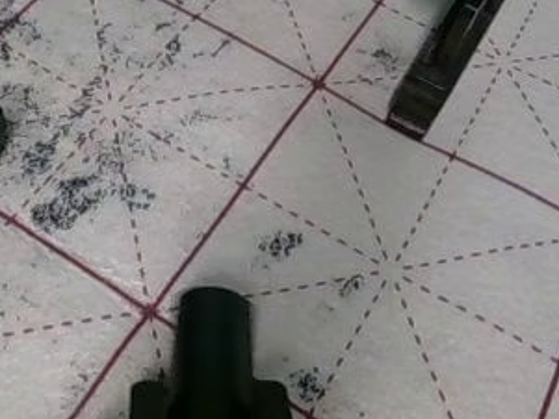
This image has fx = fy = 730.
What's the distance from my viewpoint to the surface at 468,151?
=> 24 centimetres
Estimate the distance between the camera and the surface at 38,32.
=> 24 centimetres
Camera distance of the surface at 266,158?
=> 23 centimetres
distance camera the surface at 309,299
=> 21 centimetres
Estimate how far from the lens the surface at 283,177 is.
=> 23 centimetres
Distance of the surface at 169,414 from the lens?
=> 16 centimetres
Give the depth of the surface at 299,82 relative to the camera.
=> 25 centimetres
